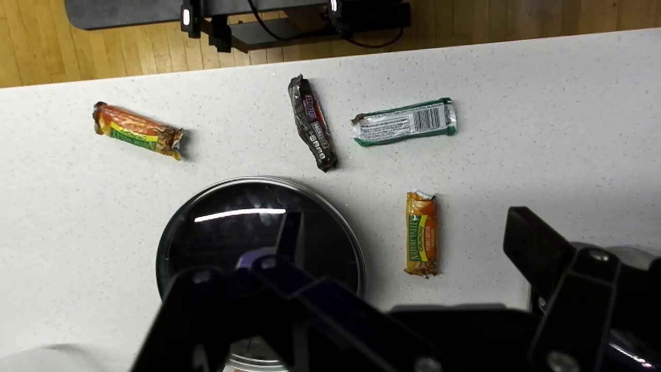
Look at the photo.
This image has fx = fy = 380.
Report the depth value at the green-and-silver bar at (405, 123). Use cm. 47.3 cm
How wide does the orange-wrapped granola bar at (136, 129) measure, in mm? 40 mm
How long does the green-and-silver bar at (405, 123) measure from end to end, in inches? 5.2 in
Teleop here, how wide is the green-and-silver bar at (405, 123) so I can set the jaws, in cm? 4.0 cm
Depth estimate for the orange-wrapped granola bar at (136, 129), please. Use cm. 49.9 cm
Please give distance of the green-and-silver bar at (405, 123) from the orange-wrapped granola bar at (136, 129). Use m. 0.352 m
